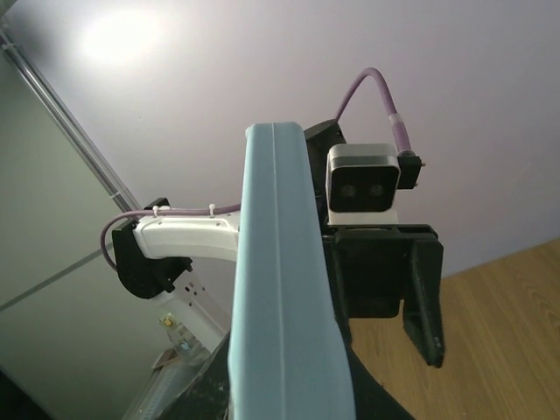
**Give me the depth of the point at (517, 342).**
I'd say 51.1 centimetres.

**the point at (316, 17) further from lens than the point at (388, 192)**
Yes

**distance from camera to the point at (129, 349)?**
I'd estimate 109.5 centimetres.

**Estimate the distance between the camera and the point at (290, 187).**
About 9.4 centimetres from the camera.

**How far into the scene is the point at (36, 25), counting from the camera?**
Roughly 70.5 centimetres from the viewpoint.

